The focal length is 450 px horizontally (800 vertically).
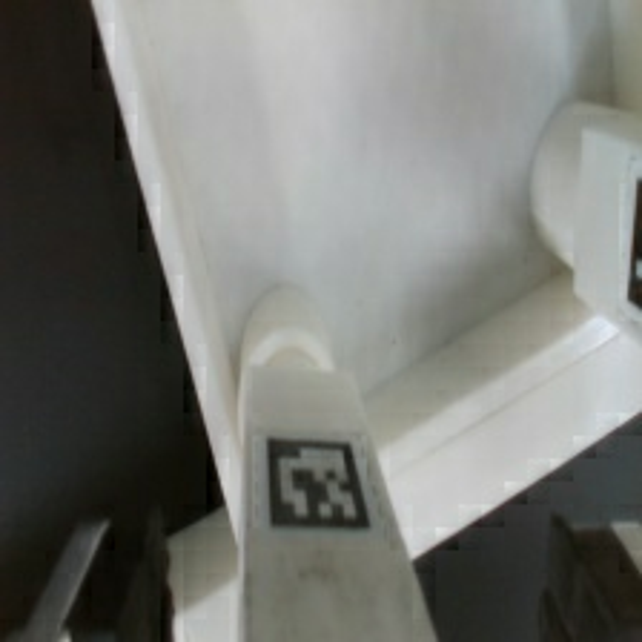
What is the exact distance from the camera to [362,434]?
113 millimetres

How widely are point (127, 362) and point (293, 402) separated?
0.263ft

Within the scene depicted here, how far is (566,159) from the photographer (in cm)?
15.4

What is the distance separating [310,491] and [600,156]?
0.342 ft

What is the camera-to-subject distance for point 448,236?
0.555 feet

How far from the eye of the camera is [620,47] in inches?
6.31

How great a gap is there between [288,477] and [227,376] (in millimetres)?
64

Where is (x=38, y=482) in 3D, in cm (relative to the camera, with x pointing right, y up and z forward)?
(-10.7, -3.5, 17.0)

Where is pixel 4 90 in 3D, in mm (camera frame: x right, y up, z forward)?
(-102, 40, 144)

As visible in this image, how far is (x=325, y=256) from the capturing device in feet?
0.54

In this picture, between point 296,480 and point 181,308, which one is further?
point 181,308

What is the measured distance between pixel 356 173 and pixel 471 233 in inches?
1.81

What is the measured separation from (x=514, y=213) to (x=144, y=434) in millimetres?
147

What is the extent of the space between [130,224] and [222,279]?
0.03 m

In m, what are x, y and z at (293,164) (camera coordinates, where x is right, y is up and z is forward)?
(-0.011, 0.030, 0.158)

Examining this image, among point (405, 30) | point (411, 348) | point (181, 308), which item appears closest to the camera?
point (181, 308)

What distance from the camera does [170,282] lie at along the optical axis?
131 millimetres

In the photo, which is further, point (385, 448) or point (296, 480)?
point (385, 448)

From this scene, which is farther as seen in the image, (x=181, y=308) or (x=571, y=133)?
(x=571, y=133)

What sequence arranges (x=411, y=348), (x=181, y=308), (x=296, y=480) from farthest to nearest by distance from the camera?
(x=411, y=348) → (x=181, y=308) → (x=296, y=480)

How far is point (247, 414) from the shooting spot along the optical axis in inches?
4.44

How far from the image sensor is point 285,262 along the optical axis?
163 millimetres

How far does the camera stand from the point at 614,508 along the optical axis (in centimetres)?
20.7
